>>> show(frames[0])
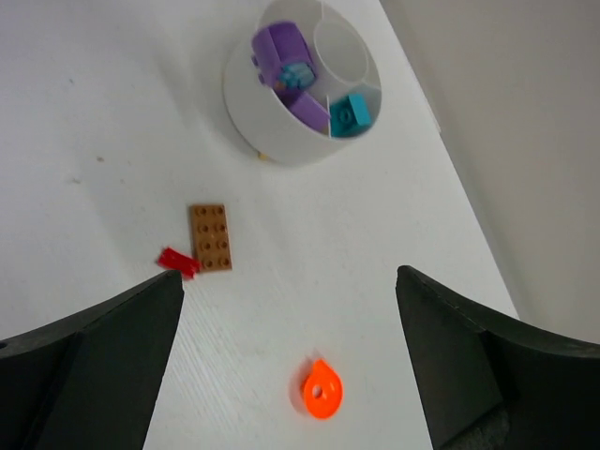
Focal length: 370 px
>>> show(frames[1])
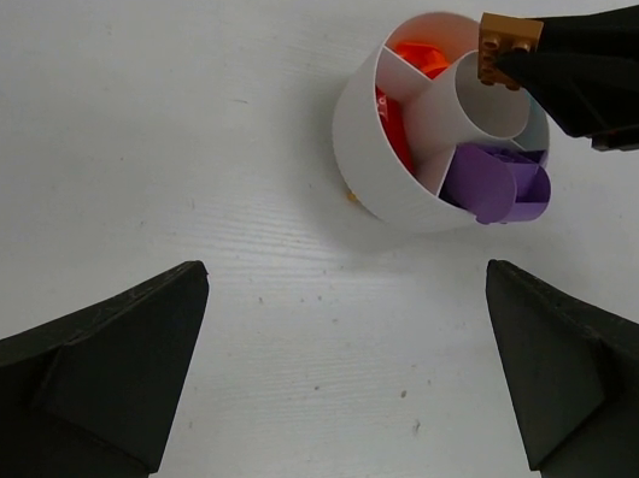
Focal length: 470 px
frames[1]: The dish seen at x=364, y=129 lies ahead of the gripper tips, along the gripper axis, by 15.4cm.
